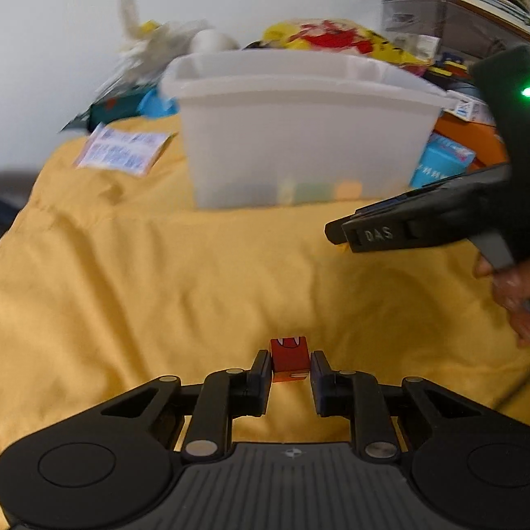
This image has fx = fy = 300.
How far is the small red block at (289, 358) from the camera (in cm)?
15.3
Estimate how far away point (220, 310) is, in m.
0.209
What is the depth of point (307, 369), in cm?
14.1
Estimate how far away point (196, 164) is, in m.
0.241
